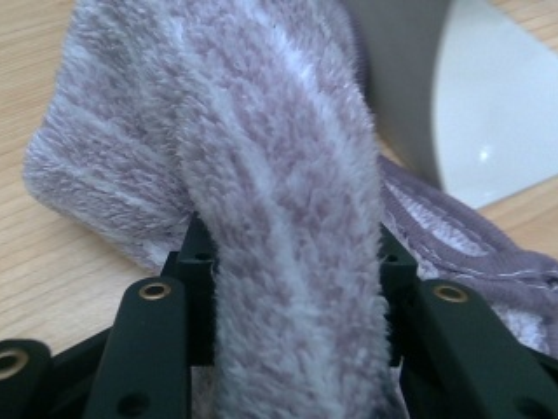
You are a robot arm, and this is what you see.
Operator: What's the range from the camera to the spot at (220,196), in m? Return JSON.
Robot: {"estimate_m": 0.076}
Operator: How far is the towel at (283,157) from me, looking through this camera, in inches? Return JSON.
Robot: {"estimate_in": 3.0}
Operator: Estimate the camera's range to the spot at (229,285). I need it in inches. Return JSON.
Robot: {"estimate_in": 2.8}
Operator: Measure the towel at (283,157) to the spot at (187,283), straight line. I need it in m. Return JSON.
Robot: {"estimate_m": 0.032}
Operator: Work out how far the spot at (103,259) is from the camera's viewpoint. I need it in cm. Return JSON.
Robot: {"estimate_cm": 11.7}
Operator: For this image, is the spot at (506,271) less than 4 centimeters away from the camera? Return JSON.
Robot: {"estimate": false}
